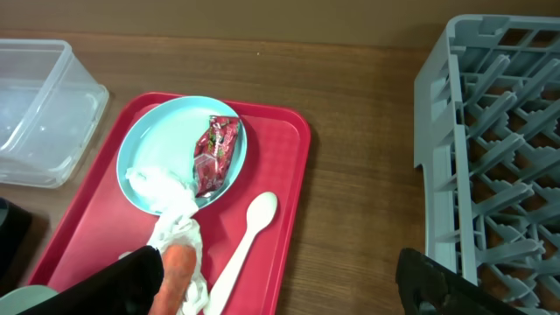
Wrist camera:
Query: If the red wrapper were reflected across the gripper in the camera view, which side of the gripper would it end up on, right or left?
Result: right
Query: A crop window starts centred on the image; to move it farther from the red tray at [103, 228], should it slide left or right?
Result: right
